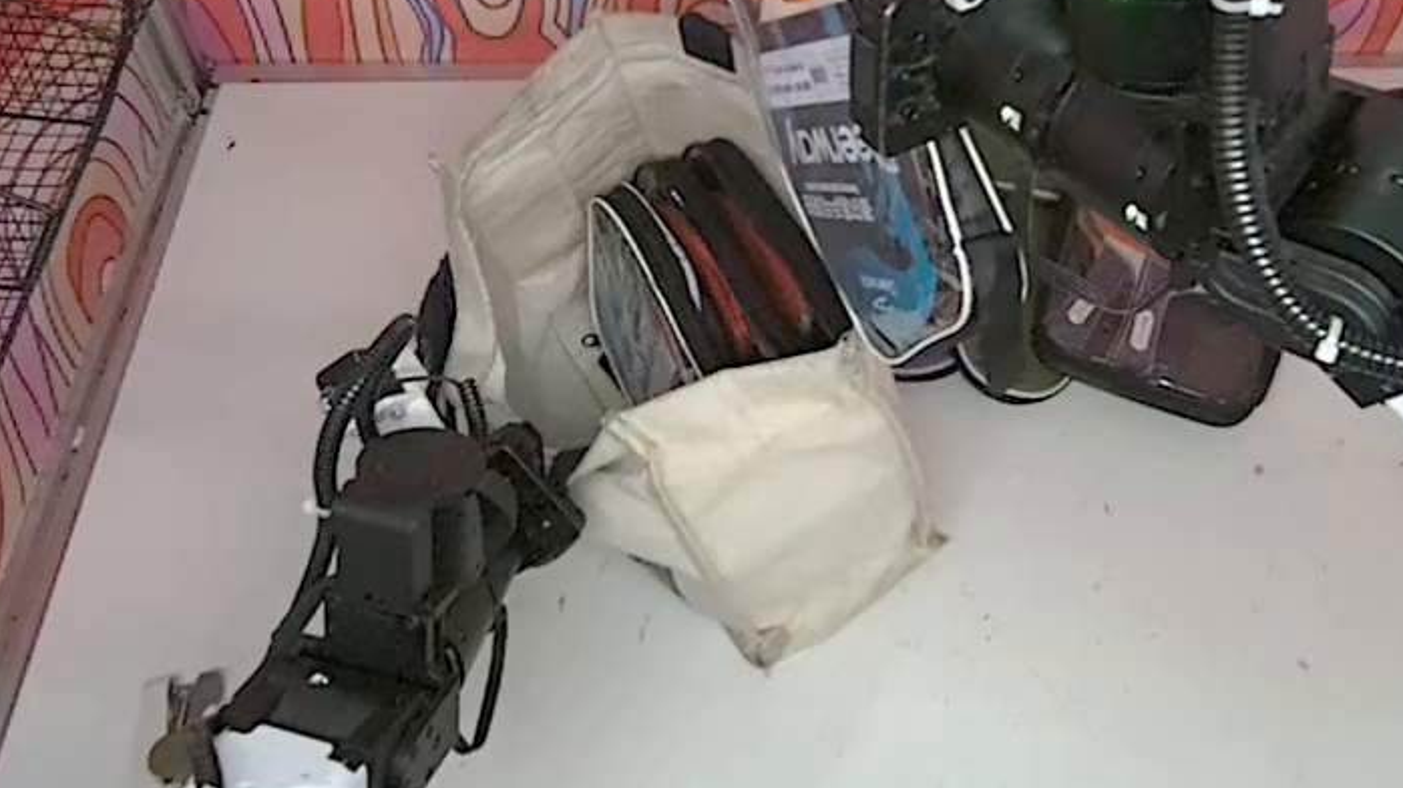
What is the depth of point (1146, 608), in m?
0.919
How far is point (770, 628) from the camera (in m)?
0.888
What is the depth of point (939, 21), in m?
0.499
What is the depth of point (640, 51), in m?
0.922
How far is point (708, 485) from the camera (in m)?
0.785
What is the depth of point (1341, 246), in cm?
40.2
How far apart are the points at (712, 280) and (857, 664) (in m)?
0.255
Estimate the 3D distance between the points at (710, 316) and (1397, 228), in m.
0.538
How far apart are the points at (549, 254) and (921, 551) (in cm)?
32.7
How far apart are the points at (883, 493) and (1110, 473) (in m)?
0.220
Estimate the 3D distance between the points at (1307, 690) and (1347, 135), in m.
0.573
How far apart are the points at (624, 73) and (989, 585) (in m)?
0.400
